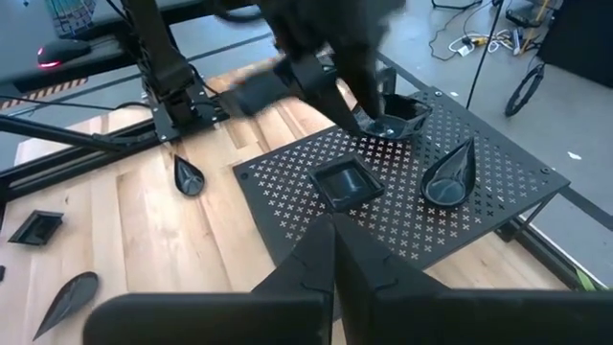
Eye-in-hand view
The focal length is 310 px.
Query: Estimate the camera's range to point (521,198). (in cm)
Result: About 32.6 centimetres from the camera.
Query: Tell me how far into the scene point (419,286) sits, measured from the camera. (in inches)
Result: It's 2.4 inches away.
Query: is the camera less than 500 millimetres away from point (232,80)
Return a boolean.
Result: False
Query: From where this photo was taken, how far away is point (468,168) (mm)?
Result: Around 331 millimetres.
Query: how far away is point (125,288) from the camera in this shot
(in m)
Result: About 0.445 metres.
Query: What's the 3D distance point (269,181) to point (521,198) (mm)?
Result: Just about 276 millimetres.
